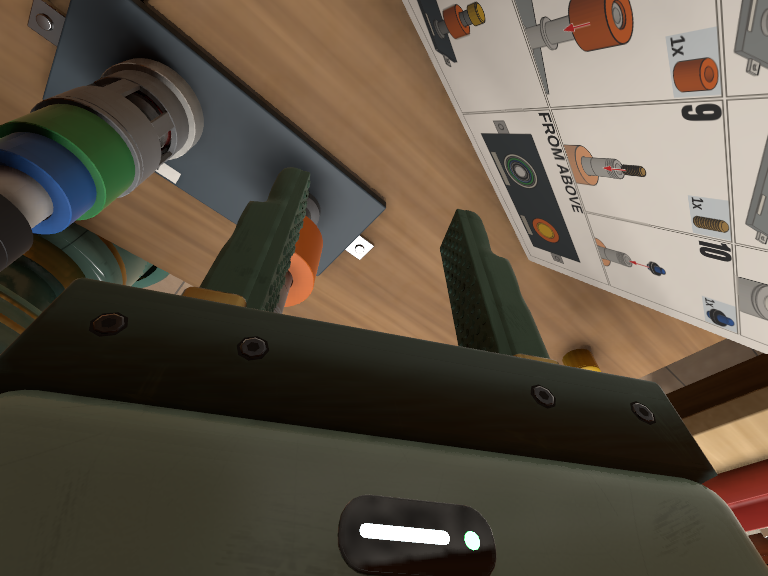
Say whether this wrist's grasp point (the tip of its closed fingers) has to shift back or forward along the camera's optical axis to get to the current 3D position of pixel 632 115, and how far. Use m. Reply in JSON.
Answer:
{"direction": "forward", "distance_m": 0.035}

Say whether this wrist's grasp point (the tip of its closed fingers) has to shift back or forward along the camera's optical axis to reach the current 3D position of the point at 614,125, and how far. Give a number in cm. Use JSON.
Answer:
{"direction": "forward", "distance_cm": 4.7}

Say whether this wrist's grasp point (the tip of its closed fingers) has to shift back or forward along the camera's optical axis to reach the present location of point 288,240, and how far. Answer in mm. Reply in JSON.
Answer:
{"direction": "back", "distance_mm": 39}

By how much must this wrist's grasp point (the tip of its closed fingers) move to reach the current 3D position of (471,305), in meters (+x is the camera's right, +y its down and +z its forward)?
(0.028, 0.035, -0.036)

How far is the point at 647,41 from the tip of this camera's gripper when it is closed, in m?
0.131

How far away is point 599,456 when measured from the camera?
61 mm

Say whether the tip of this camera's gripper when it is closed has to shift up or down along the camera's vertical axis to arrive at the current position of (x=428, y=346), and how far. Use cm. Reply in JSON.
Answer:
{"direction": "down", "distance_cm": 4.1}

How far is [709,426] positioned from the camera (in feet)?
1.786

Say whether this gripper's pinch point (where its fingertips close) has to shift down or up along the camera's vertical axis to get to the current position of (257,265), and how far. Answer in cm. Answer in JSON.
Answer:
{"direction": "down", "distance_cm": 2.4}

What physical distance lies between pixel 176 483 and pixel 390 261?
36.5 centimetres

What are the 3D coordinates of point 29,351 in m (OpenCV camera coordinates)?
(-0.047, 0.008, 0.050)

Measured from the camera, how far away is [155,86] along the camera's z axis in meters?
0.257

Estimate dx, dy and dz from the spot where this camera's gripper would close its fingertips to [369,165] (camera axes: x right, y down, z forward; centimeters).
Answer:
(-1.1, -7.9, 18.5)

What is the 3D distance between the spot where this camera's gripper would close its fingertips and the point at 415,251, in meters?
0.247

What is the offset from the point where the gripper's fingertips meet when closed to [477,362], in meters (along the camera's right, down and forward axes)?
(0.019, 0.044, -0.080)

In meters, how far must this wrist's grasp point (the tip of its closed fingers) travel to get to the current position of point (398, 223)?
0.226

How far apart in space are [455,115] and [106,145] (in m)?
0.241

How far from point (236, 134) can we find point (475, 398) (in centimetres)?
31.3

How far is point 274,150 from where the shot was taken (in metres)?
0.315

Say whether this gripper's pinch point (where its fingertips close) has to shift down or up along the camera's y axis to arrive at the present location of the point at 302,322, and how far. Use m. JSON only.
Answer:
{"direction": "down", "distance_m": 0.036}
